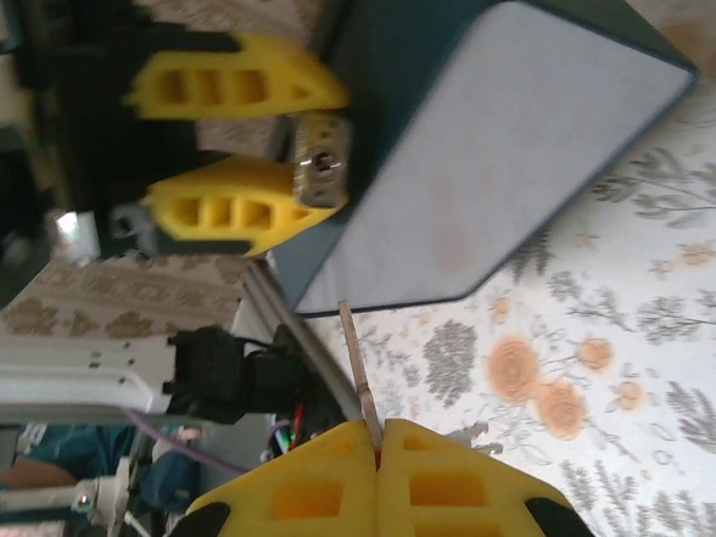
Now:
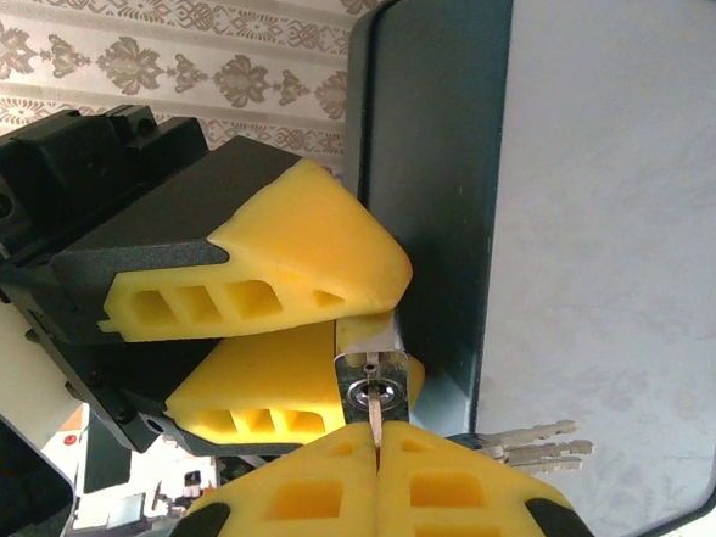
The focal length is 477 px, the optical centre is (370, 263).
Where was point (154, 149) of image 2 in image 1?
moved
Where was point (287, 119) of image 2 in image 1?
hidden
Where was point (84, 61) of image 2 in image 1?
hidden
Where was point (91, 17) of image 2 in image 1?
hidden
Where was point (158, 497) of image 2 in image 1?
out of view
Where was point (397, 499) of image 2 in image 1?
on the gripper
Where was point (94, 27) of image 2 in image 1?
hidden
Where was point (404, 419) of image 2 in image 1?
on the gripper
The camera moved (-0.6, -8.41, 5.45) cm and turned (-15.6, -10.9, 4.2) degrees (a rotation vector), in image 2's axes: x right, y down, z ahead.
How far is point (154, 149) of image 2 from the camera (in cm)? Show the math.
In image 1: it moved, so can't triangulate
Estimated depth ≈ 13.2 cm
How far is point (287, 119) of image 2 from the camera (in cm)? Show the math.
In image 1: hidden, so can't triangulate
Estimated depth ≈ 67.7 cm
